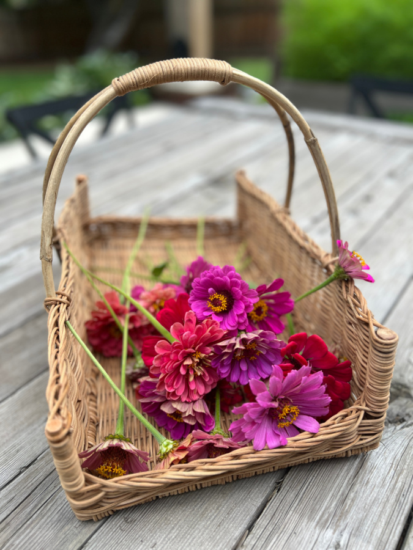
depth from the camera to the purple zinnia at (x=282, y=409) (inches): 19.7
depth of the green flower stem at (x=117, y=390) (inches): 19.9
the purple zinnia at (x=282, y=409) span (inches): 3.1
